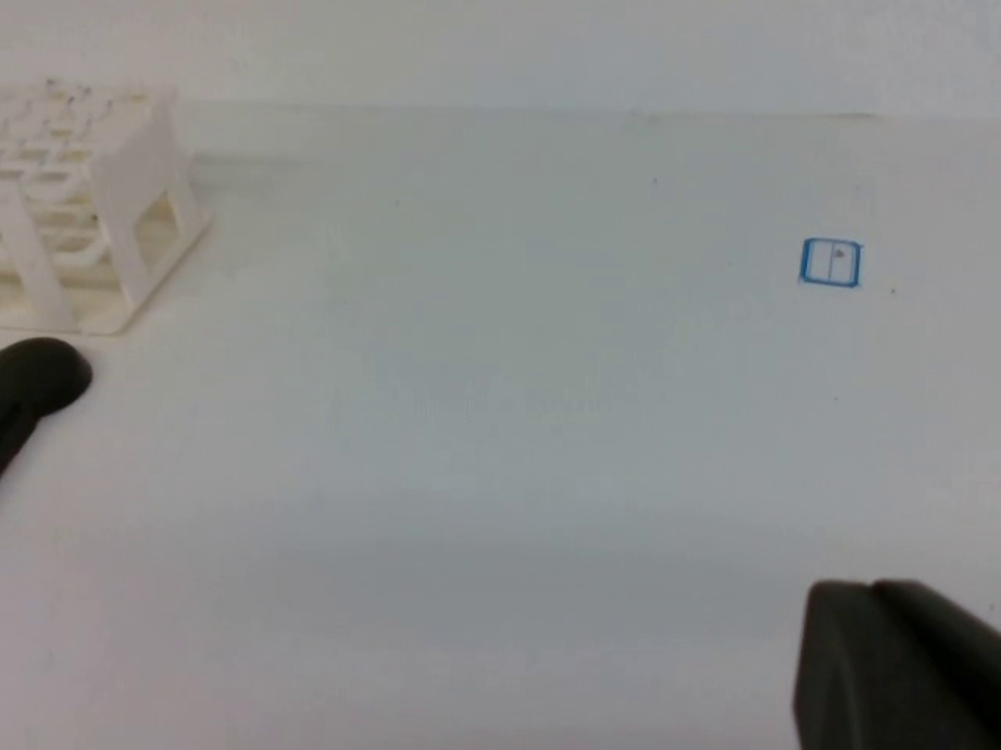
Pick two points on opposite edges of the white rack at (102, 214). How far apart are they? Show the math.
Real size ≈ 11.7 cm
Opposite edges: (103, 88), (103, 333)
Apparent size = 333 − 88 = 245 px
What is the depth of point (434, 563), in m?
0.326
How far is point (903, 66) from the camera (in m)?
0.551
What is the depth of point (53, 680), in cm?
29.8
